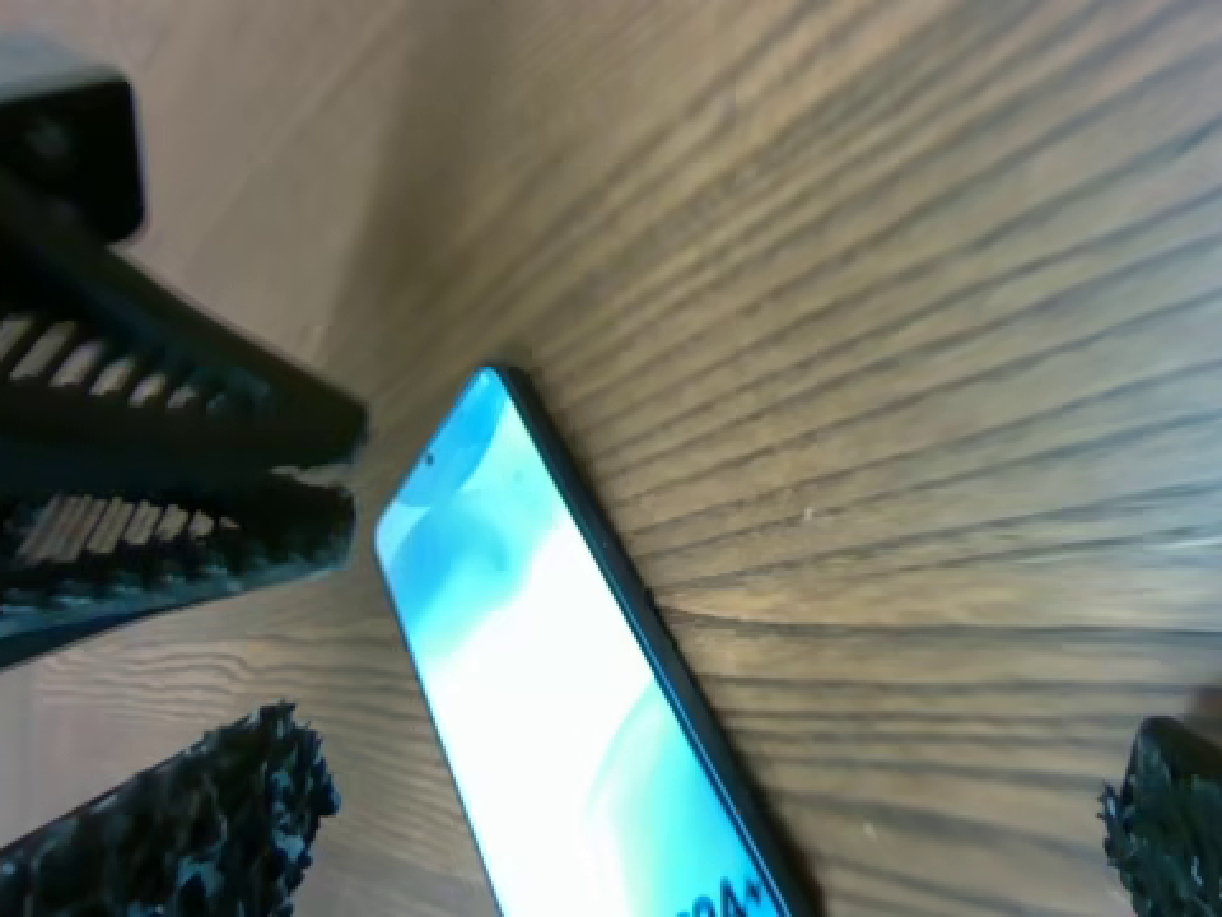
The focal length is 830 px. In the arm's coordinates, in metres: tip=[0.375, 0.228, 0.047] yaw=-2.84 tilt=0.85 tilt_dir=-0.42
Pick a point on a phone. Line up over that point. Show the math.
Phone: pixel (625, 829)
Spot straight below the gripper: (947, 689)
Error right in the picture ≈ -0.067 m
Error up in the picture ≈ -0.035 m
Picture right, in the arm's axes = (cos(yaw), sin(yaw)) = (cos(-2.84), sin(-2.84)) = (-0.955, -0.297)
Picture up, in the arm's axes = (-sin(yaw), cos(yaw)) = (0.297, -0.955)
Move = error right × picture right + error up × picture up = -0.067 × (-0.955, -0.297) + (-0.035) × (0.297, -0.955) = (0.054, 0.053) m
New position = tip + move = (0.375, 0.228) + (0.054, 0.053) = (0.429, 0.281) m
Distance to move = √(0.054² + 0.053²) = 0.076 m
Lined up before the move (within 0.02 m)? 0.076 ≥ 0.02, so no
